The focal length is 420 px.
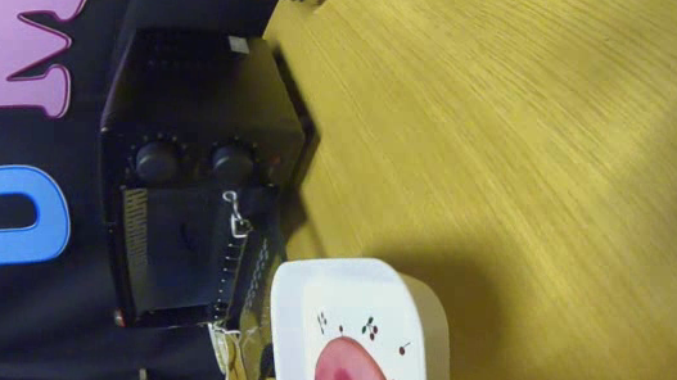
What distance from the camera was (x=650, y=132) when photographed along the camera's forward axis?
13.8 cm

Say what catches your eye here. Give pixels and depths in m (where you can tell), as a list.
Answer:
- white plate (334, 312)
- bench (630, 158): 0.147 m

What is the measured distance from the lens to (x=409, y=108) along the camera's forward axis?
0.918 feet

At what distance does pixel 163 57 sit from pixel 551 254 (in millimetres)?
409

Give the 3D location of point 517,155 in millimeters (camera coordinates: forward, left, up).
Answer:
(203, -90, 22)

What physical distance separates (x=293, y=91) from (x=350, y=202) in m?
0.18

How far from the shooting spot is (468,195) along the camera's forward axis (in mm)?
233

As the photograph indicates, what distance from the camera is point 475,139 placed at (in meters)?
0.23

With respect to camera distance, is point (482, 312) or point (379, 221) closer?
point (482, 312)

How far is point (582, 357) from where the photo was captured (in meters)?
0.16

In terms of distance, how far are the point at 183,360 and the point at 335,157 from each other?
929mm

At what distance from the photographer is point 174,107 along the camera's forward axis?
32.8 centimetres

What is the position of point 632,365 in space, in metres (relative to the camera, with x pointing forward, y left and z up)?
(0.137, -0.128, -0.087)

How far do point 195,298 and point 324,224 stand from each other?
0.843 feet

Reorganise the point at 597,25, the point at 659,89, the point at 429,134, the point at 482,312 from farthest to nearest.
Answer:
the point at 429,134, the point at 482,312, the point at 597,25, the point at 659,89

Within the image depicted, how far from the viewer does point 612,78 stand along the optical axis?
15.3cm

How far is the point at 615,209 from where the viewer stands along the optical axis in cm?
15.3

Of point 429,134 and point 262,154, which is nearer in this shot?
point 429,134
